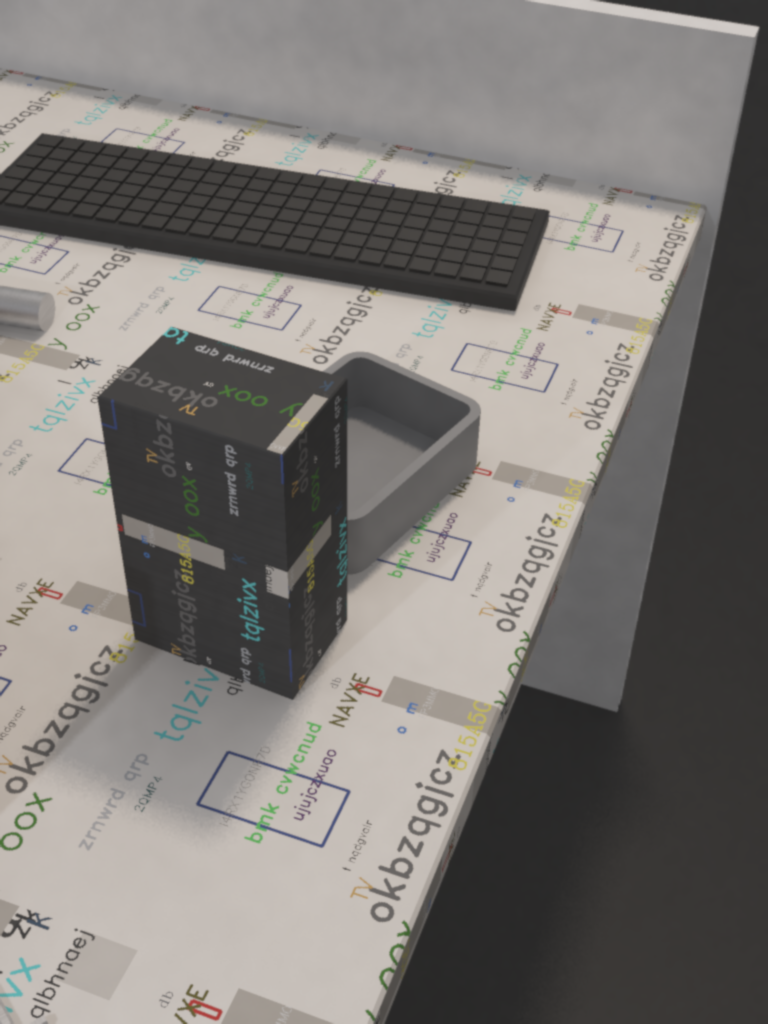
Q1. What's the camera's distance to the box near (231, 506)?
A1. 634 mm

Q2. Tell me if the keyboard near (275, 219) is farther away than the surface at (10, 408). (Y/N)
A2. Y

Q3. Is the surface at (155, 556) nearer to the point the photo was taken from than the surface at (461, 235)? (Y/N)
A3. Y

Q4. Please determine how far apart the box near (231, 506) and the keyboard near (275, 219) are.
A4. 467 mm

